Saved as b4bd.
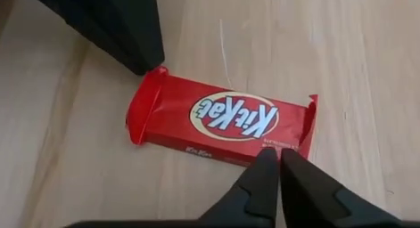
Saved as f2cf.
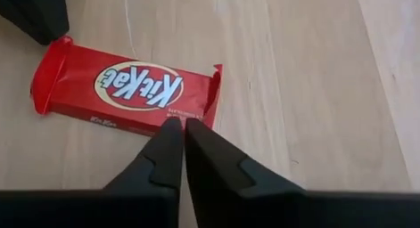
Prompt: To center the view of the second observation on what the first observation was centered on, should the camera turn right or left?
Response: left

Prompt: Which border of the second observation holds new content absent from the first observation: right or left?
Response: right

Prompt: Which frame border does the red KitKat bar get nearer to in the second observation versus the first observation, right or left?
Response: left

